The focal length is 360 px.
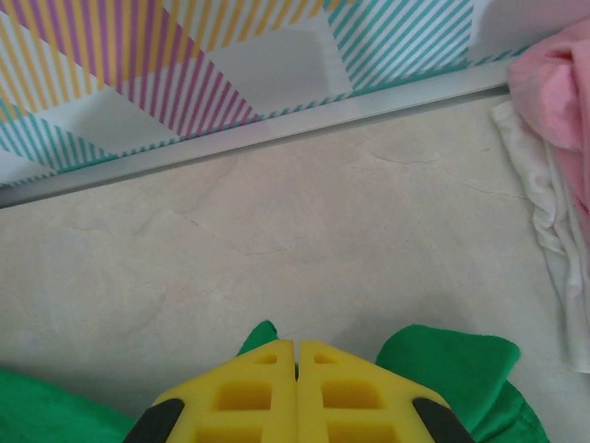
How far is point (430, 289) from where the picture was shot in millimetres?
240

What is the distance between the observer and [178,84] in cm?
28.5

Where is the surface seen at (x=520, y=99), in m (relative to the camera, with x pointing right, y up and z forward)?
(0.141, 0.076, 0.220)

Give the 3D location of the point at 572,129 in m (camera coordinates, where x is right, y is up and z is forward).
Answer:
(0.150, 0.050, 0.191)

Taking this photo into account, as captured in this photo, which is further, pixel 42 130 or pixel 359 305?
pixel 42 130

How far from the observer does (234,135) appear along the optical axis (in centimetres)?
34.0

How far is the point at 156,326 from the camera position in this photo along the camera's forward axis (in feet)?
1.02

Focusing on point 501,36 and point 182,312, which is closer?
point 501,36

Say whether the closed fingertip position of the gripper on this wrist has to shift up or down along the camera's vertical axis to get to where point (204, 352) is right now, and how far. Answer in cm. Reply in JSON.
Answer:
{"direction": "down", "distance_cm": 6.9}

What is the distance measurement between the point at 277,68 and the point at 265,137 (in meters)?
0.07

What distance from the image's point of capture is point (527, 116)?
215 mm

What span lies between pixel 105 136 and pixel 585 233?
1.273ft

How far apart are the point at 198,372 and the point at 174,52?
0.793 feet

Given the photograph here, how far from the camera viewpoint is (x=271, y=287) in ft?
0.92

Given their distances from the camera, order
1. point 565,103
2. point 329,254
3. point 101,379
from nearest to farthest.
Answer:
point 565,103
point 329,254
point 101,379

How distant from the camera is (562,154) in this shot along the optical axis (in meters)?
0.20

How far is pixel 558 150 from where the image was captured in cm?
20.6

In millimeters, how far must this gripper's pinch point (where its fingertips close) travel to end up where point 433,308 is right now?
173

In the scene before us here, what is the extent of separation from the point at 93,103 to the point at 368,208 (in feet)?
0.80

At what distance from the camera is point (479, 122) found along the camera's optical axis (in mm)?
252

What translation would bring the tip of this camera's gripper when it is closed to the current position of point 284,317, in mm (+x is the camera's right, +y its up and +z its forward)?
(-6, -36, 180)

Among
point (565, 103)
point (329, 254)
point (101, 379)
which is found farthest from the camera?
point (101, 379)

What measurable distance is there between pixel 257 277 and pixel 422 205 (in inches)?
5.33

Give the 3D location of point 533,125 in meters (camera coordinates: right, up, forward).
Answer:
(0.143, 0.058, 0.212)

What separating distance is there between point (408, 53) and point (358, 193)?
108 millimetres

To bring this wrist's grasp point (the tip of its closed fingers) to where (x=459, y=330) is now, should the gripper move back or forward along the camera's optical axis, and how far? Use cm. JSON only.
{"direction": "forward", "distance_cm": 13.6}

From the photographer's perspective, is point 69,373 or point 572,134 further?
point 69,373
